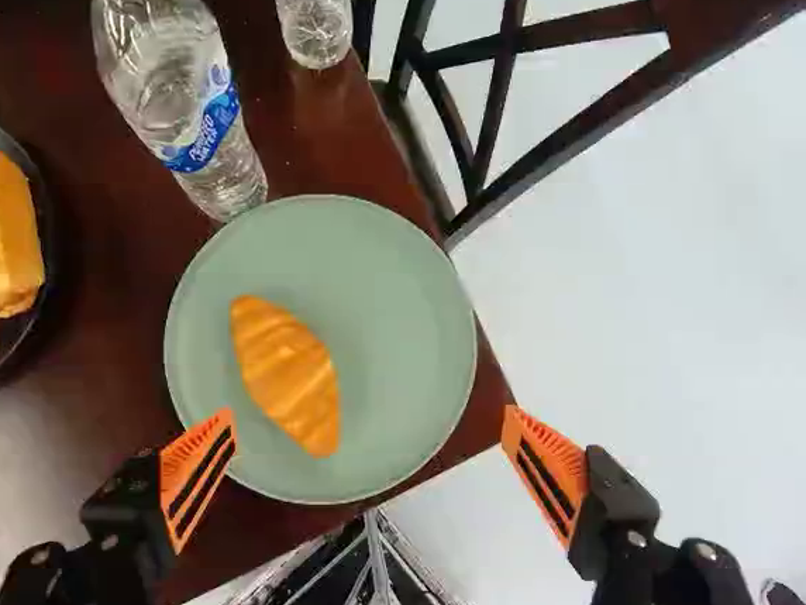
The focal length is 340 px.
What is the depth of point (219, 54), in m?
0.176
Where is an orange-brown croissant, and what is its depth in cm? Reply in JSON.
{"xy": [285, 374], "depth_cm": 25.0}
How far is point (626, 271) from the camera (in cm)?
109.6
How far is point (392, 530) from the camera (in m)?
0.910
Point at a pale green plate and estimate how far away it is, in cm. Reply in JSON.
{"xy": [399, 292], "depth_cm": 29.4}
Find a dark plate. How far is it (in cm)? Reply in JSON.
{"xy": [42, 213], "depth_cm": 27.8}
